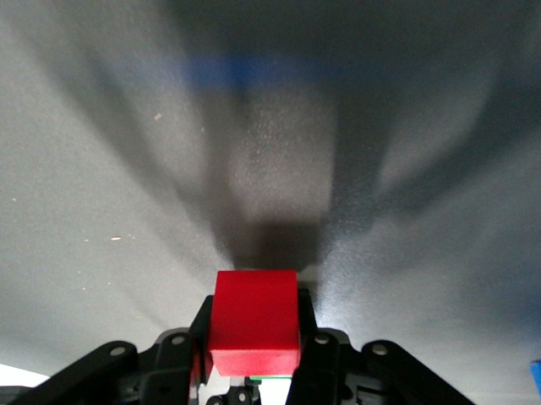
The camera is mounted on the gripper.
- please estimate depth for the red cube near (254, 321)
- 0.125 m
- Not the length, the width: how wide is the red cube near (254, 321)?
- 0.034 m
